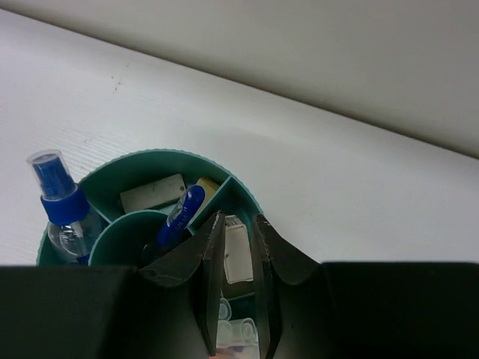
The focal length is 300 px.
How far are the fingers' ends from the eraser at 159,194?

Around 0.111 metres.

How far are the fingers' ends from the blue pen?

Around 0.031 metres.

